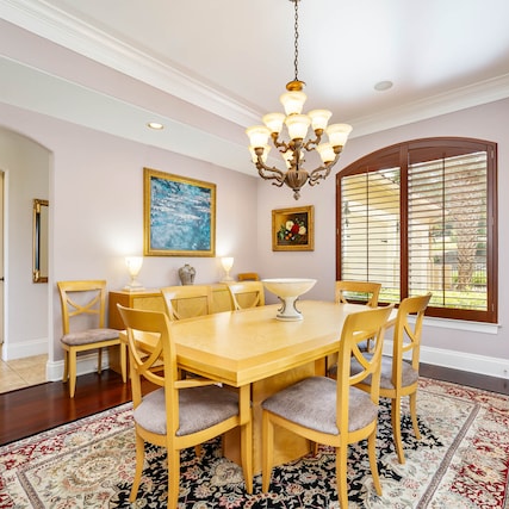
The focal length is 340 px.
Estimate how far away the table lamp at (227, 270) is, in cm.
481.2
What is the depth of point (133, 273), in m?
3.789
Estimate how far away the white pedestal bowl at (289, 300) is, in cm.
227.1
